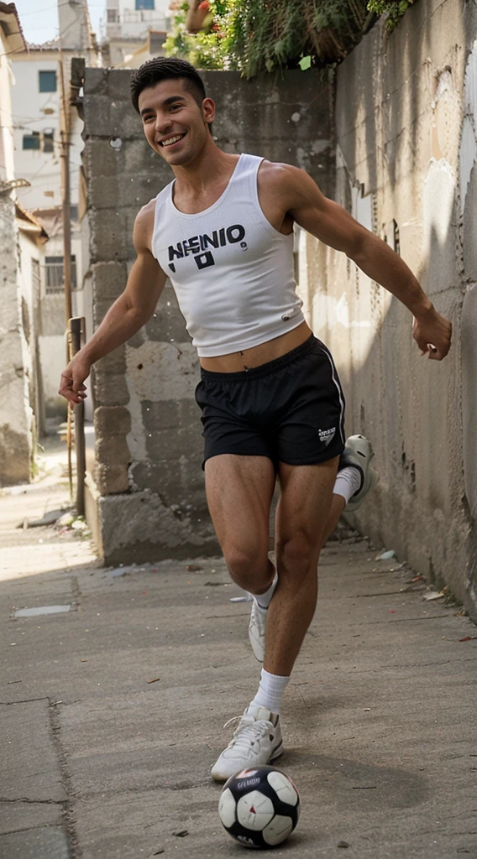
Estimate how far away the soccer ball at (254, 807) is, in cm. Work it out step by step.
Edge pixels: (261, 767), (261, 849)
Actual size ≈ 20.0 cm
Apparent size = 849 − 767 = 82 px
Focal length ≈ 2030 px
Depth = focal length × actual size ÷ apparent size = 2030 × 20.0 ÷ 82 = 495.1 cm
